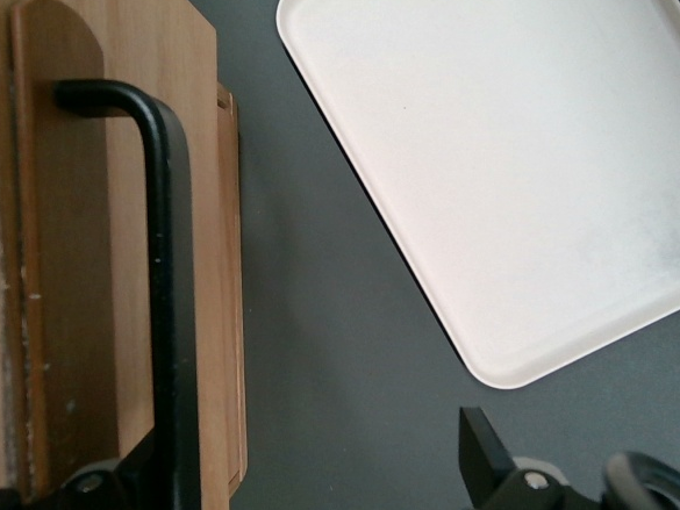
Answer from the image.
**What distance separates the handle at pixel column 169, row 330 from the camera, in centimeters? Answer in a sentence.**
The handle at pixel column 169, row 330 is at a depth of 11.5cm.

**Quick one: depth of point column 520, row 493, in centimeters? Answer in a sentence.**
The z-distance from the camera to point column 520, row 493 is 9.0cm.

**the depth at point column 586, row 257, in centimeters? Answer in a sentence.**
Relative to the camera, point column 586, row 257 sits at a depth of 35.0cm.

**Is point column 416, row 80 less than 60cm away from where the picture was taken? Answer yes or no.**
Yes.

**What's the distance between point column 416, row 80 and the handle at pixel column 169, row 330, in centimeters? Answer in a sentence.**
The handle at pixel column 169, row 330 lies at a distance from point column 416, row 80 of about 31.6cm.

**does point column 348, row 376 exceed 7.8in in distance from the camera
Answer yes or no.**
Yes.

